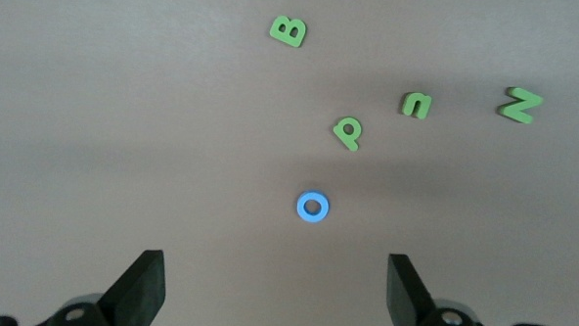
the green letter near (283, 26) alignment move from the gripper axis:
0.7 centimeters left / 14.2 centimeters up
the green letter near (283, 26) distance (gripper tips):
26.0 centimeters
